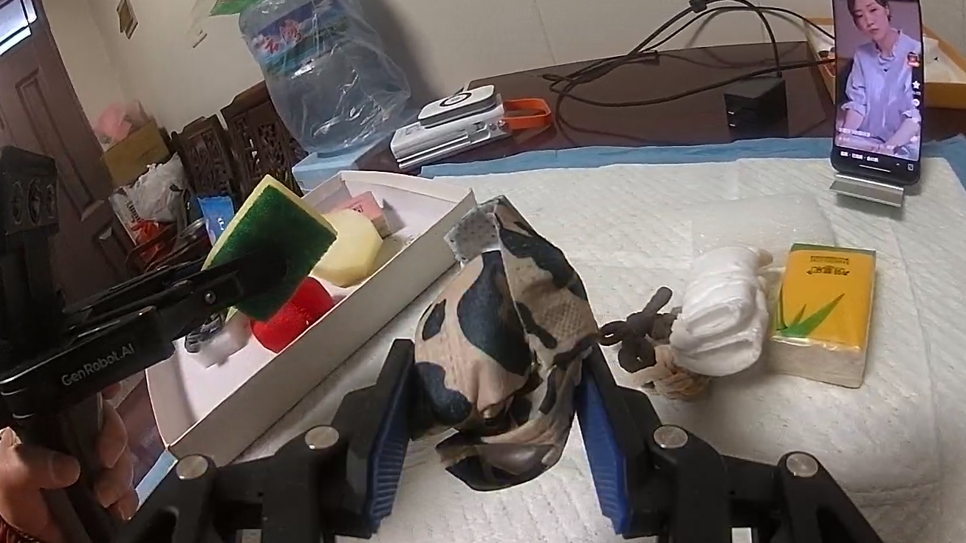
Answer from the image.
In the frame, is the camouflage cloth near (504, 341) to the right or to the left of the yellow-green sponge?
Answer: Right.
quick one: does the camouflage cloth near (504, 341) move right or left to get to the red plush apple?
Answer: Left.
What depth direction, closer to the camera or farther from it, takes the red plush apple to the camouflage cloth near (504, 341)?
Answer: Closer.
If the yellow-green sponge is your reference, is the camouflage cloth near (504, 341) up or down in this image?
Answer: Down.
Camera-relative depth: does the camouflage cloth near (504, 341) move closer or farther to get to the yellow-green sponge?
Answer: Farther.
Looking at the frame, which way is the red plush apple from the yellow-green sponge, up or down?
Answer: Down.
